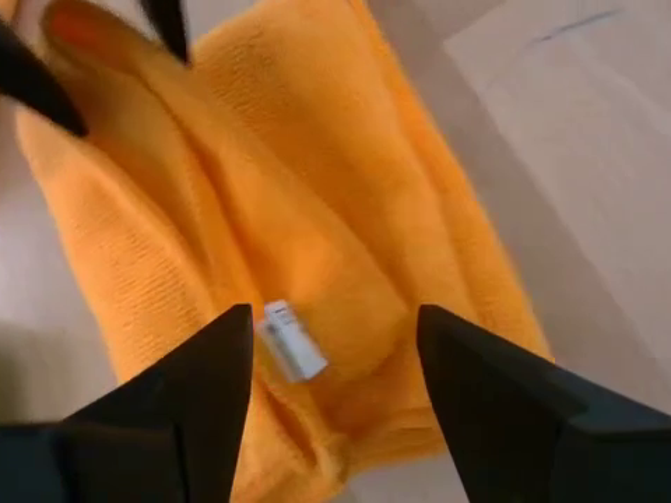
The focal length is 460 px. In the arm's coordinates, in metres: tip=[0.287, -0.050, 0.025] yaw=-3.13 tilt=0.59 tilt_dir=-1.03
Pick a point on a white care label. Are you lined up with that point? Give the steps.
White care label: at (290, 343)
Spot straight below the gripper: (351, 330)
Error right in the image ≈ -0.015 m
Error up in the image ≈ -0.003 m
Image right, in the arm's axes = (cos(yaw), sin(yaw)) = (cos(-3.13), sin(-3.13)) = (-1.000, -0.012)
Image up, in the arm's axes = (-sin(yaw), cos(yaw)) = (0.012, -1.000)
Move = error right × image right + error up × image up = -0.015 × (-1.000, -0.012) + (-0.003) × (0.012, -1.000) = (0.015, 0.003) m
Target = tip + move = (0.287, -0.050) + (0.015, 0.003) = (0.302, -0.047) m
Distance to move = √(0.015² + 0.003²) = 0.015 m
Lined up (within 0.02 m)? 0.015 < 0.02, so yes
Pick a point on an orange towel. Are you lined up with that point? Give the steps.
Orange towel: at (259, 186)
Spot straight below the gripper: (351, 330)
Error right in the image ≈ -0.024 m
Error up in the image ≈ 0.039 m
Image right, in the arm's axes = (cos(yaw), sin(yaw)) = (cos(-3.13), sin(-3.13)) = (-1.000, -0.012)
Image up, in the arm's axes = (-sin(yaw), cos(yaw)) = (0.012, -1.000)
Move = error right × image right + error up × image up = -0.024 × (-1.000, -0.012) + 0.039 × (0.012, -1.000) = (0.024, -0.039) m
Target = tip + move = (0.287, -0.050) + (0.024, -0.039) = (0.311, -0.089) m
Distance to move = √(0.024² + (-0.039)²) = 0.046 m
Lined up (within 0.02 m)? 0.046 ≥ 0.02, so no
